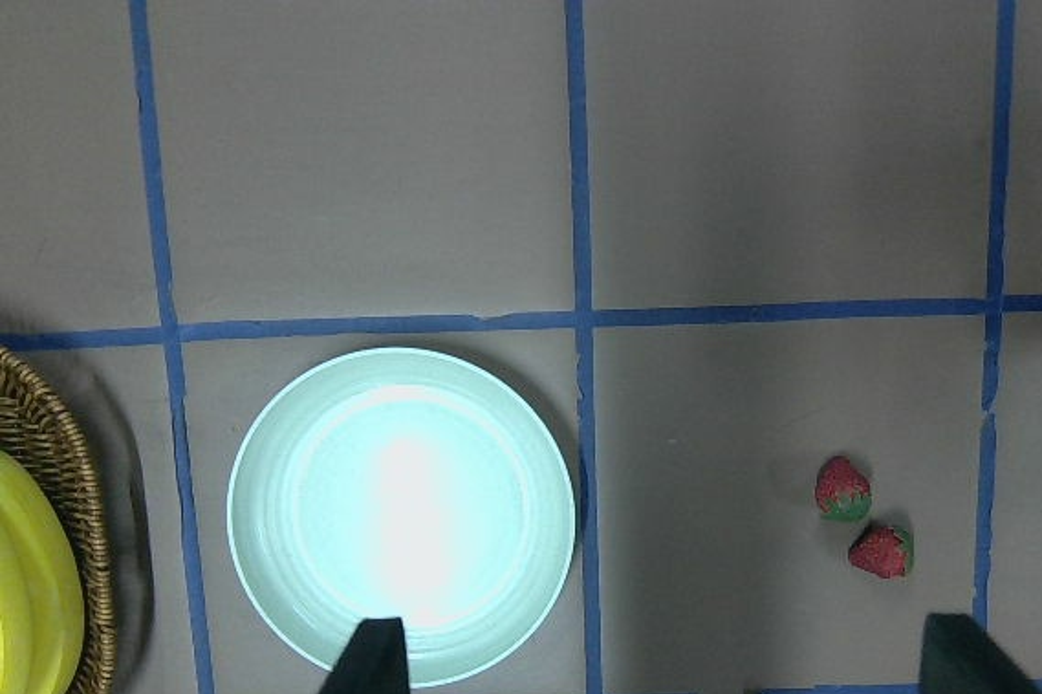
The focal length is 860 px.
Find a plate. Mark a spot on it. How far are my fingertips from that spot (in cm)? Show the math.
Where the fingertips would meet: pixel (662, 643), depth ≈ 15.9 cm
Plate: pixel (400, 486), depth ≈ 49.8 cm
Ahead = object depth - fingertip depth = 49.8 - 15.9 = 33.9 cm
Right of the fingertips ≈ -12.8 cm
Down from the fingertips ≈ -0.9 cm
Distance = √(ahead² + right² + down²) = √(33.9² + (-12.8)² + (-0.9)²) = 36.2 cm
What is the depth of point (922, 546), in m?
0.52
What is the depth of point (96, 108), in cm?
46.9
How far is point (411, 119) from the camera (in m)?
0.47
